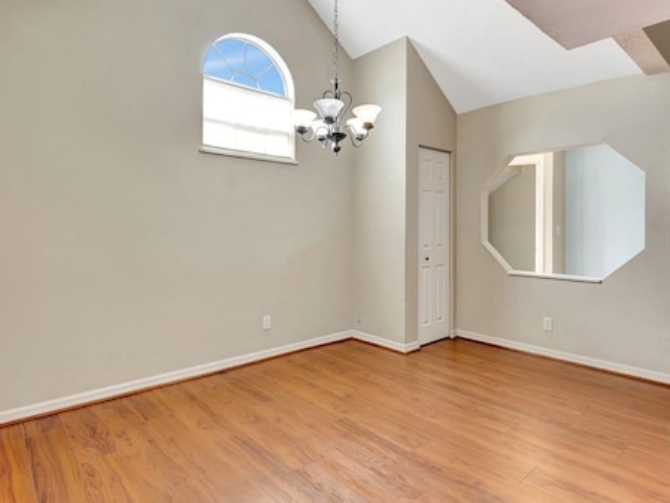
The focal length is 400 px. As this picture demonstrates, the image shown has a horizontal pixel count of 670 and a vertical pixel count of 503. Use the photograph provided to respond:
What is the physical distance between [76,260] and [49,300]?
31cm

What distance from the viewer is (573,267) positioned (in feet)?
20.2

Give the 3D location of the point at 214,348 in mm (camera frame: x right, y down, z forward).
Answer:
(-1074, 856, 3632)

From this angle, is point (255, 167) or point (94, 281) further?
point (255, 167)

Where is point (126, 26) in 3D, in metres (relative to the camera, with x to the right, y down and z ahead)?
(-1.60, -1.73, 3.07)

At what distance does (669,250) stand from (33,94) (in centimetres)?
493

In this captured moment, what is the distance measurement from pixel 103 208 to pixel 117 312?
2.61 ft

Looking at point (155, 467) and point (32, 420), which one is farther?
point (32, 420)

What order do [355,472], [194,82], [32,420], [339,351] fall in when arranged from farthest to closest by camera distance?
[339,351], [194,82], [32,420], [355,472]

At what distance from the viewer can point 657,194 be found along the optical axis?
3.35 metres

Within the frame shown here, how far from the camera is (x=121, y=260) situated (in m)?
3.10

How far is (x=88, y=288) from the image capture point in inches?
117

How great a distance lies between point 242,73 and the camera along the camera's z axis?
3.84 m

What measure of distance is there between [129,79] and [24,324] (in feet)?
6.27

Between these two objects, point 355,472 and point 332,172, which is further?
point 332,172

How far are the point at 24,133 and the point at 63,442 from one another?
1.99 meters

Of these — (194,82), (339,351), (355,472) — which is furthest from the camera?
(339,351)

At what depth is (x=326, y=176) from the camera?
436cm

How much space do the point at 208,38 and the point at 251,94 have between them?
1.98 feet

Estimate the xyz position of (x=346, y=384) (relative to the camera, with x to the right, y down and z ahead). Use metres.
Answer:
(0.10, 1.09, 3.37)

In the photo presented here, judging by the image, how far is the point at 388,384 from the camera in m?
3.37

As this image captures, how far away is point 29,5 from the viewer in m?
2.65

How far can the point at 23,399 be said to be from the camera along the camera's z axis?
2.75 metres
